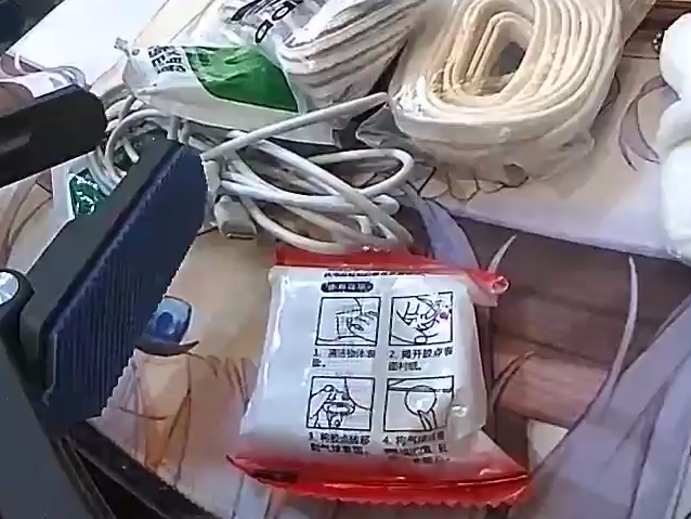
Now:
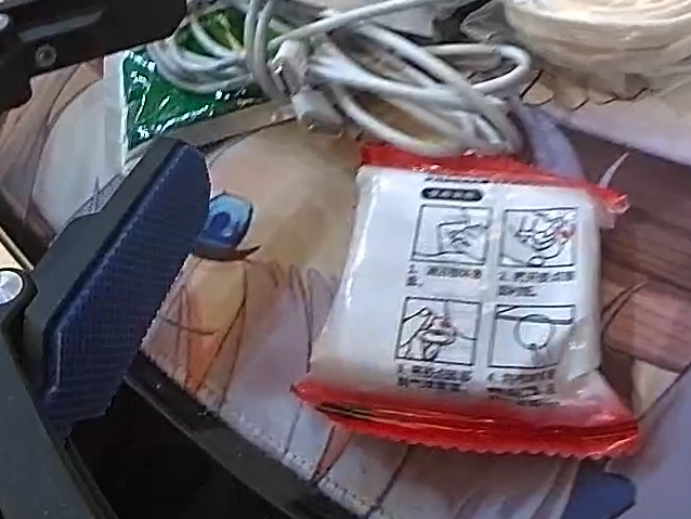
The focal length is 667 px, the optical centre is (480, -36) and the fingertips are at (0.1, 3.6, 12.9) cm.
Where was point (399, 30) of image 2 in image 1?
[299, 144]
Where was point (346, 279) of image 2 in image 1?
[263, 364]
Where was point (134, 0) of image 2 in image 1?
[57, 122]
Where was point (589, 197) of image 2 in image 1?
[467, 281]
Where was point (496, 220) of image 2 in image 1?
[384, 307]
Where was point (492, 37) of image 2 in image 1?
[383, 142]
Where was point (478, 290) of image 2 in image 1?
[372, 367]
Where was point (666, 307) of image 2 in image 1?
[555, 371]
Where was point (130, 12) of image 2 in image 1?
[55, 134]
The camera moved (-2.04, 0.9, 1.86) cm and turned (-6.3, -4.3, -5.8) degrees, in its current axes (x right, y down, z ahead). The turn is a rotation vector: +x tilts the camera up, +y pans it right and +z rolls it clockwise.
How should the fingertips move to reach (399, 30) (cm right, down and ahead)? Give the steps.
In image 1: (299, 144)
Lens distortion: too large to triangulate
Estimated depth: about 17.6 cm
Right of the camera = (x - centre x) * depth / focal length = (399 - 480) * 17.6 / 667 = -2.1 cm
Down from the camera = (y - centre y) * depth / focal length = (30 - (-36)) * 17.6 / 667 = 1.7 cm
From the fingertips = (right, down, depth) - fingertips = (-2.1, 1.7, 17.6) - (0.1, 3.6, 12.9) = (-2.2, -1.9, 4.7) cm
Between the fingers? no
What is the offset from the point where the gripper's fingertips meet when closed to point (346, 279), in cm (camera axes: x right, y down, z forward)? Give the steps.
In image 1: (263, 364)
Lens distortion: too large to triangulate
Estimated depth: about 11.5 cm
Right of the camera: about -2.6 cm
Down from the camera: about 6.0 cm
From the fingertips = (right, down, depth) - fingertips = (-2.6, 6.0, 11.5) - (0.1, 3.6, 12.9) = (-2.7, 2.4, -1.4) cm
Between the fingers? no
